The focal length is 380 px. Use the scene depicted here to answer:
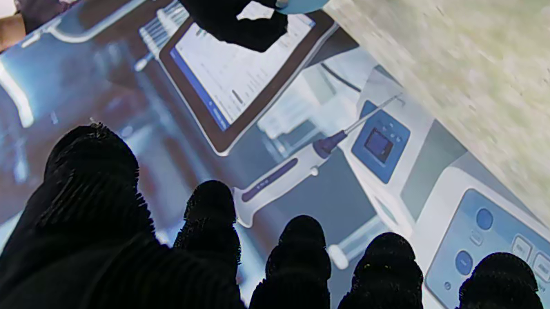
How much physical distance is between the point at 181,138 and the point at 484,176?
569 millimetres

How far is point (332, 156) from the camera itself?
0.669 m

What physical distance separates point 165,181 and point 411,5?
1.885 feet

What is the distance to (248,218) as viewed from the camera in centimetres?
68.0

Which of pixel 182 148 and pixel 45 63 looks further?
pixel 45 63

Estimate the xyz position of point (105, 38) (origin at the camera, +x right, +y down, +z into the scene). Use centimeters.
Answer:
(-45.3, -31.1, 99.6)

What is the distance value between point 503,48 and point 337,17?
1.359 feet

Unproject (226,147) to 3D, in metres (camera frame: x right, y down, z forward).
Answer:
(-0.097, -0.015, 0.752)

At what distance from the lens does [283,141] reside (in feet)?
2.342

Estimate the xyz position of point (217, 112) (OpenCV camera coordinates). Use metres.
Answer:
(-0.121, -0.090, 0.794)

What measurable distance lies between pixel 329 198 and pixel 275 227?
0.104 metres

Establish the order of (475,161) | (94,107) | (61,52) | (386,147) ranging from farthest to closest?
(61,52) > (94,107) > (386,147) > (475,161)

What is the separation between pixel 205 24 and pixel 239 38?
0.038 metres

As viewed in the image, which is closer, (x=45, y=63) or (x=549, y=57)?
(x=549, y=57)

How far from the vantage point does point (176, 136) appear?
804 millimetres

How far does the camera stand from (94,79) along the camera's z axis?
0.949 m

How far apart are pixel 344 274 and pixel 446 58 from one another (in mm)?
360

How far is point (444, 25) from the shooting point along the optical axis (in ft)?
1.128

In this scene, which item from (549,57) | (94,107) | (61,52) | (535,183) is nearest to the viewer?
(549,57)

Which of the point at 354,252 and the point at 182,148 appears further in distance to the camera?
the point at 182,148

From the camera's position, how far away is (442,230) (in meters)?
0.573

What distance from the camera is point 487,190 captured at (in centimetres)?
56.9

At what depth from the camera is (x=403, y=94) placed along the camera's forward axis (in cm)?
66.4
